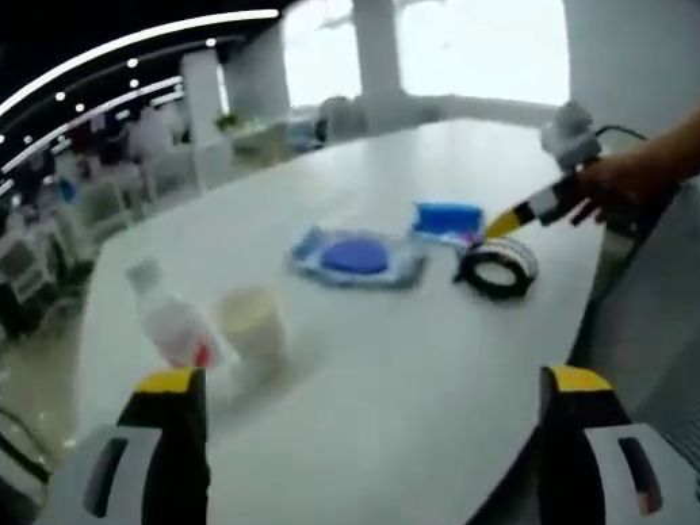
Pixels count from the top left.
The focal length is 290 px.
Q1. distance camera the surface at <471, 123>
A1. 1.66 meters.

Q2. Give the 3D distance separating the surface at <289, 96> and the surface at <471, 123>.
A2. 3.48 meters.

Q3. How far do you reckon the surface at <199, 130> is from the surface at <463, 255>?
A3. 5.63 meters.

Q4. Identify whichever of the surface at <463, 255> and the surface at <289, 96> lies farther from the camera.
A4. The surface at <289, 96>.

Q5. Please tell me the depth of the surface at <199, 130> as seen from the camera.
A5. 4.48 meters.

Q6. Depth estimate for the surface at <462, 207>, please.
A6. 0.48 meters.

